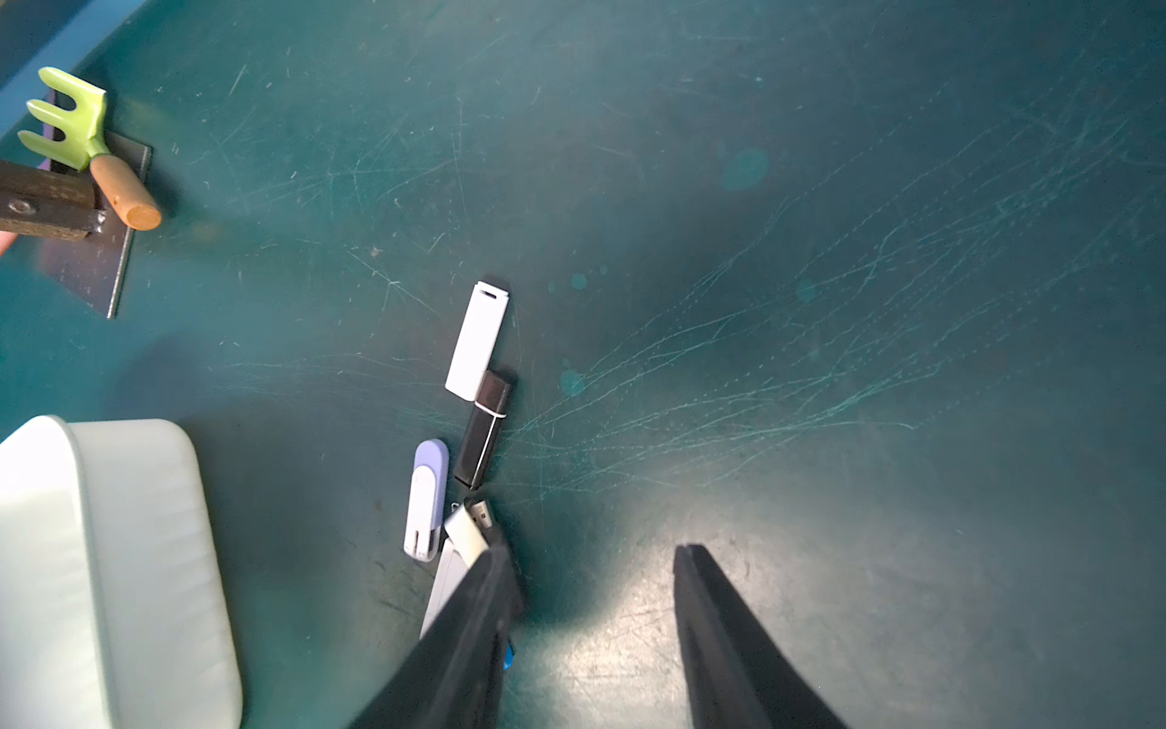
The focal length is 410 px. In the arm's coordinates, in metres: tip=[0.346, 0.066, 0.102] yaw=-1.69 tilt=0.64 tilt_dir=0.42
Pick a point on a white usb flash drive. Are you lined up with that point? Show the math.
White usb flash drive: pixel (487, 299)
Spot straight below the gripper: (660, 485)
Offset right in the image ≈ -0.089 m
Offset up in the image ≈ 0.083 m
Image right, in the arm's axes = (cos(yaw), sin(yaw)) = (cos(-1.69), sin(-1.69)) = (-0.119, -0.993)
Image up, in the arm's axes = (-sin(yaw), cos(yaw)) = (0.993, -0.119)
Move = offset right * image right + offset up * image up = -0.089 * (-0.119, -0.993) + 0.083 * (0.993, -0.119) = (0.093, 0.079) m
Goal = tip + move = (0.346, 0.066) + (0.093, 0.079) = (0.439, 0.145) m
Distance to move = sqrt(0.093^2 + 0.079^2) = 0.122 m
Lined up (within 0.02 m)? 0.122 >= 0.02, so no
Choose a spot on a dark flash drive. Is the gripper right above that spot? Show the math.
Dark flash drive: pixel (492, 403)
Spot straight below the gripper: (660, 485)
Offset right in the image ≈ -0.084 m
Offset up in the image ≈ 0.032 m
Image right, in the arm's axes = (cos(yaw), sin(yaw)) = (cos(-1.69), sin(-1.69)) = (-0.119, -0.993)
Image up, in the arm's axes = (-sin(yaw), cos(yaw)) = (0.993, -0.119)
Move = offset right * image right + offset up * image up = -0.084 * (-0.119, -0.993) + 0.032 * (0.993, -0.119) = (0.042, 0.080) m
Goal = tip + move = (0.346, 0.066) + (0.042, 0.080) = (0.388, 0.146) m
Distance to move = sqrt(0.042^2 + 0.080^2) = 0.090 m
Lined up (within 0.02 m)? 0.090 >= 0.02, so no
